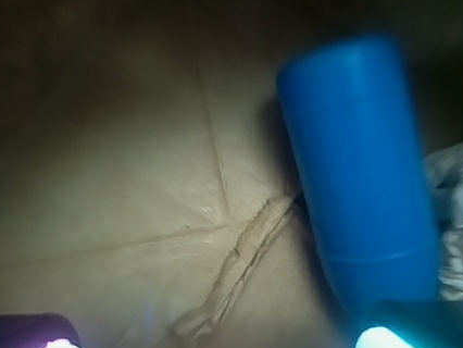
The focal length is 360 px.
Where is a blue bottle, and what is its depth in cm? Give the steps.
Position in the image: (343, 95)
Edge pixels: (303, 191), (421, 161)
Size in pixels = sqrt((421 - 303)^2 + (191 - 161)^2) = 122 px
Physical size ≈ 3.4 cm
Distance = focal length * physical size / size in pixels = 360 * 3.4 / 122 = 10.0 cm
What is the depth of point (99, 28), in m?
0.126
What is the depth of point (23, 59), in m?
0.124
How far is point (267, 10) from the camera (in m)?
0.128
